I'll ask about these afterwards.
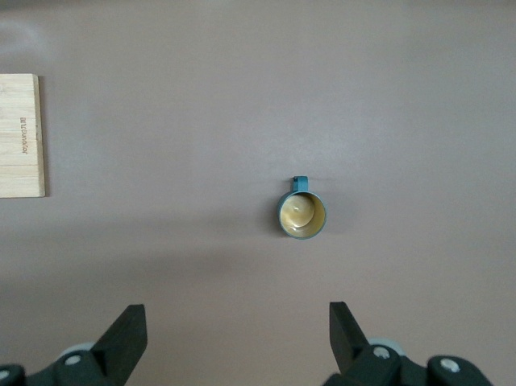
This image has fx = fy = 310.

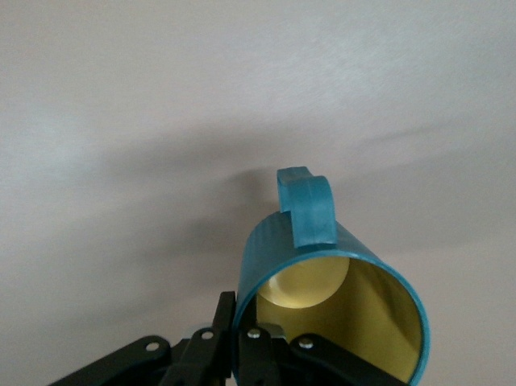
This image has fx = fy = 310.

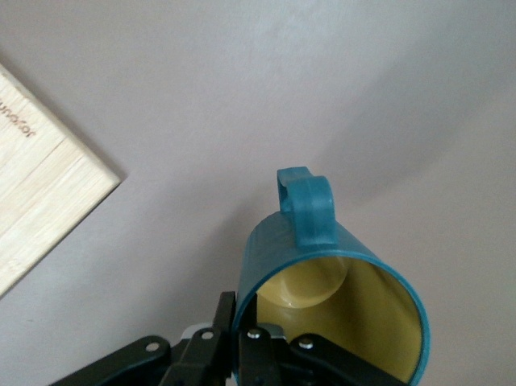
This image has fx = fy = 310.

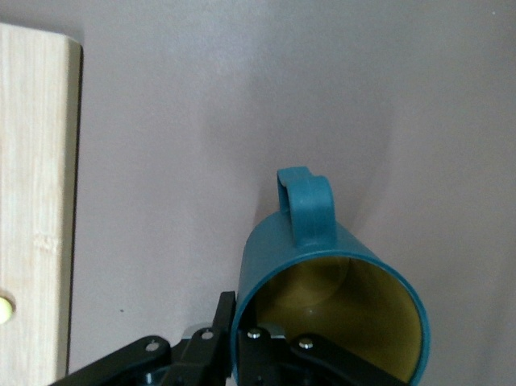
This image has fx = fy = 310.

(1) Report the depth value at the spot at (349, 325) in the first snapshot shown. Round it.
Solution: That's 12 centimetres.
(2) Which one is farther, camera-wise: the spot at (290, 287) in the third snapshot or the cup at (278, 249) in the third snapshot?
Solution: My answer is the spot at (290, 287) in the third snapshot.
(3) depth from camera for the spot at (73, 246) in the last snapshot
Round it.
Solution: I'd estimate 24 centimetres.
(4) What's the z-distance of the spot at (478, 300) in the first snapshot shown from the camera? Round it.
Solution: Roughly 63 centimetres.
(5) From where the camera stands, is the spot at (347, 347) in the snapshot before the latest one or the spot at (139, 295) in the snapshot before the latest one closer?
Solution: The spot at (347, 347) in the snapshot before the latest one.
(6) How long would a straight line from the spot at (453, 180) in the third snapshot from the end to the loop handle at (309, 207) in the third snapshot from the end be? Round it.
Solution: Roughly 20 centimetres.
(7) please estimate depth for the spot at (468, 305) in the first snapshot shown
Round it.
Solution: The depth is 63 centimetres.
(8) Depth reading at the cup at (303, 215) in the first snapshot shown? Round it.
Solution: Approximately 62 centimetres.
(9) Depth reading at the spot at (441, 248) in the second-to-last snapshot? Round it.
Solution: About 36 centimetres from the camera.
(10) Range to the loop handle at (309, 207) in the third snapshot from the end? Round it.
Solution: Maybe 12 centimetres.
